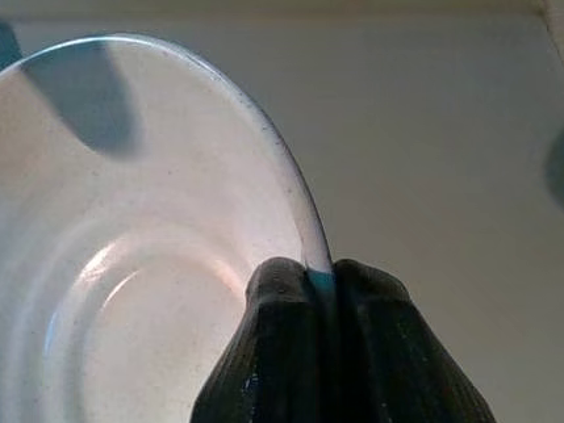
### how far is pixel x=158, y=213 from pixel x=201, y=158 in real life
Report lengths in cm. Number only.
3

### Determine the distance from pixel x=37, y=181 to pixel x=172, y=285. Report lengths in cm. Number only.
6

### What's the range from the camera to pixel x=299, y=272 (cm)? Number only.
9

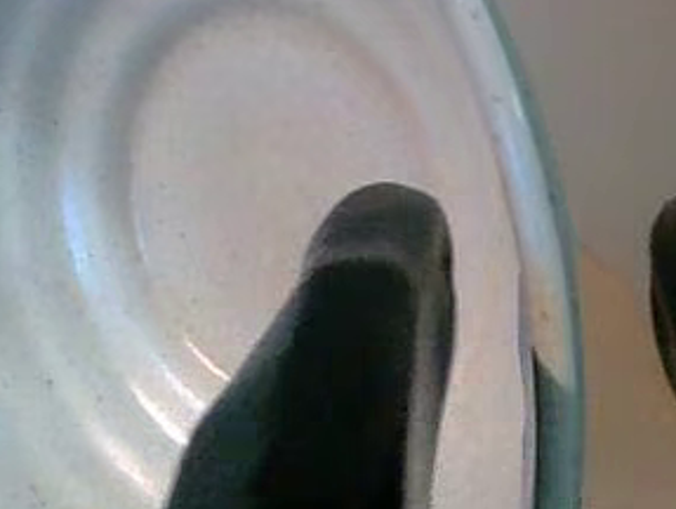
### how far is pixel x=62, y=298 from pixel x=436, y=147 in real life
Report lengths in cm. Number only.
9

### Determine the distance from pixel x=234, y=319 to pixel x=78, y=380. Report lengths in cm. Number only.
4

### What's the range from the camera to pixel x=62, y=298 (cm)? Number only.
19

